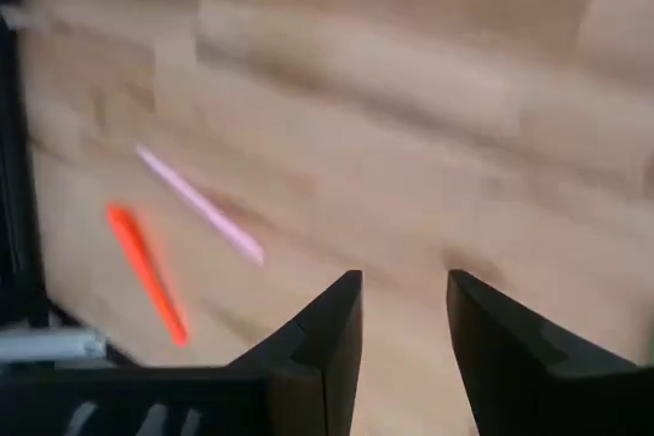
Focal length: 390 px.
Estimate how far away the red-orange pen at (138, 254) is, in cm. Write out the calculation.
Real span ≈ 14.4 cm
Endpoints: (113, 204), (184, 345)
Span in pixels = √((184 - 113)² + (345 - 204)²) = 158 px
Depth = focal length × real span / span in pixels = 390 × 14.4 / 158 = 35.5 cm
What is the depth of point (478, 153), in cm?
20.4
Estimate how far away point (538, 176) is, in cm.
19.4
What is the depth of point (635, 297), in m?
0.189
